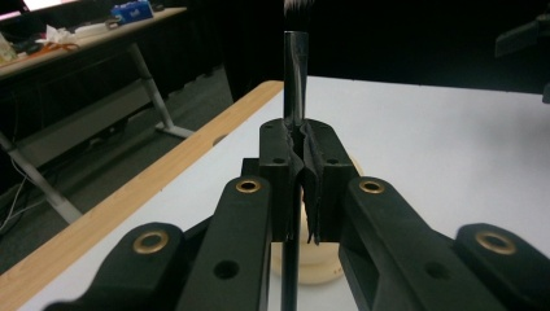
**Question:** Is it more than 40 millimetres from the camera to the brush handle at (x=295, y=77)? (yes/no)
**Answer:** yes

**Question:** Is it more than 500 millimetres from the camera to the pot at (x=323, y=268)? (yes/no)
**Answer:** no

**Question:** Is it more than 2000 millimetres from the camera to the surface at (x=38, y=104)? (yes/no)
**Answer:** no

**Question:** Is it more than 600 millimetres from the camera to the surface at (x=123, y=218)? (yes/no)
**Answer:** no

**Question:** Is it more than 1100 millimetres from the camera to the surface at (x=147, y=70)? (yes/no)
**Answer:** yes

